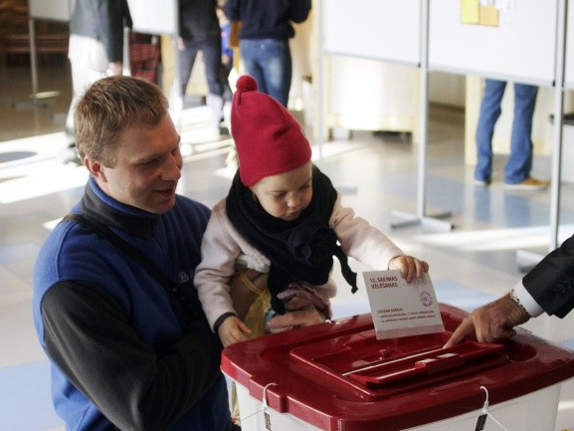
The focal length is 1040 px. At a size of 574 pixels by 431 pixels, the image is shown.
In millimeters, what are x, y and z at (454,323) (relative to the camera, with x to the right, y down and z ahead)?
(321, 208, 2005)

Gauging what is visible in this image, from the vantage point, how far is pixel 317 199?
7.53 feet

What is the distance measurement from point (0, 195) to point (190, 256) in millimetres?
5134

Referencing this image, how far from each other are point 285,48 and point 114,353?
19.8 feet

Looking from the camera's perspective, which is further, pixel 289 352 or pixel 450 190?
pixel 450 190

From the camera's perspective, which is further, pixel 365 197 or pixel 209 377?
pixel 365 197

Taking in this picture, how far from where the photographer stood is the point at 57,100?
11.4m

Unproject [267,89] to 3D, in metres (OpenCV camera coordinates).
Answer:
(-0.15, -0.96, 7.96)

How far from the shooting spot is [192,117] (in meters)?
10.2

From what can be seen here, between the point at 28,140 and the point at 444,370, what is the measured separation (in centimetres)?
786

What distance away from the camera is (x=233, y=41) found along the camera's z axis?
8.57 metres

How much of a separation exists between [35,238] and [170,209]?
13.0 ft

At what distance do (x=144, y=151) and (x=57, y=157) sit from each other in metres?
6.55

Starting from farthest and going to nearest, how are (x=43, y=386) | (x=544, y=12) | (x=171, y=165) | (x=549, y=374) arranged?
(x=544, y=12) → (x=43, y=386) → (x=171, y=165) → (x=549, y=374)

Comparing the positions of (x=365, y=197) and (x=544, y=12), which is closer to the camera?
(x=544, y=12)

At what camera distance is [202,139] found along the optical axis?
9.02m

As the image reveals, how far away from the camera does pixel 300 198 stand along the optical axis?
2.20m

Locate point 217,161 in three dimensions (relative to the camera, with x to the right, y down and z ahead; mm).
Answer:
(-540, -417, 8103)

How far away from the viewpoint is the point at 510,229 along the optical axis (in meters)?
6.02

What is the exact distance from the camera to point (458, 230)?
238 inches

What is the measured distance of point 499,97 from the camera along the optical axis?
276 inches

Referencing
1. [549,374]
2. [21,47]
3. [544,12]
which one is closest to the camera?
[549,374]

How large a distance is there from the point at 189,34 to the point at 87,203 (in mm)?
7010
